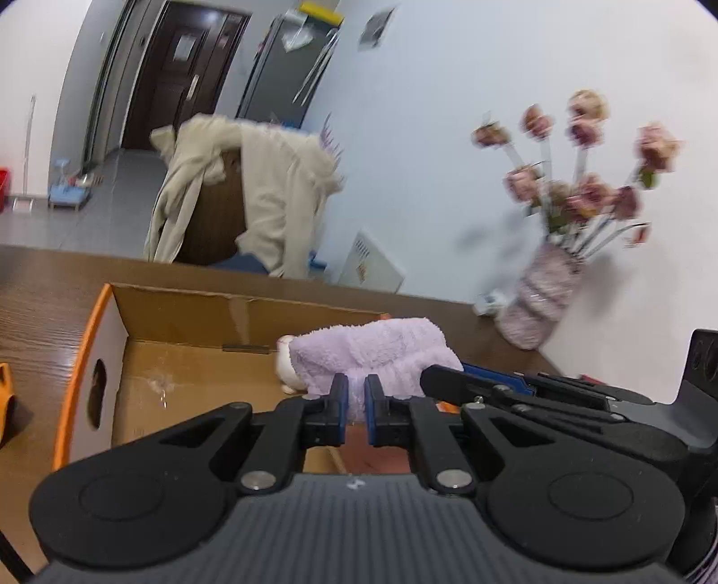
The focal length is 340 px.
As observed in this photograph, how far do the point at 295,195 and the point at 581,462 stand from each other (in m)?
0.984

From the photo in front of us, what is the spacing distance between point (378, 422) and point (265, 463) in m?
0.044

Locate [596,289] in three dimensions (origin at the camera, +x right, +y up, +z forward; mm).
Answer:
(530, 23, 611)

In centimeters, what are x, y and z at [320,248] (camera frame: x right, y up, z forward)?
(-21.8, 29.4, 189.8)

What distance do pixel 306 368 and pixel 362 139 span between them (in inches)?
66.29

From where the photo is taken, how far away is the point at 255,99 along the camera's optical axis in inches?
89.83

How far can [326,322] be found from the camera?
1.287ft

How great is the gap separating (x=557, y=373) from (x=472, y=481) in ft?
2.421

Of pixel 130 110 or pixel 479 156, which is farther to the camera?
pixel 130 110

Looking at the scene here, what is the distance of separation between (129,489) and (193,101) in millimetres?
4598

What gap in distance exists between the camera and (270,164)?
0.896 metres

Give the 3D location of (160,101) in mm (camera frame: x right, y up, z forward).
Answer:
(-2473, 2488, 3111)

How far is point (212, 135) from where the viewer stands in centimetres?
79.6

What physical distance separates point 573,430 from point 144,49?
476.6 centimetres

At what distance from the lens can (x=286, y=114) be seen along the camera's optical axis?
2.456 metres

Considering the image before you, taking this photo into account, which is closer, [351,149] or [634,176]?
[634,176]

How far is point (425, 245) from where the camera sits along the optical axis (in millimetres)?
1145

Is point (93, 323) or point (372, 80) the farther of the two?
point (372, 80)

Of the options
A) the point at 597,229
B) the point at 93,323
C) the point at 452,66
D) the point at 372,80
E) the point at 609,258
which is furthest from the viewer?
the point at 372,80

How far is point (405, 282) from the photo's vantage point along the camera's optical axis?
3.986 feet

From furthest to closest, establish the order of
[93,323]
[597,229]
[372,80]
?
[372,80]
[597,229]
[93,323]

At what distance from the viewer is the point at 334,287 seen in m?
0.592

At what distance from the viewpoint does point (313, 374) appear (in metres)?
0.170
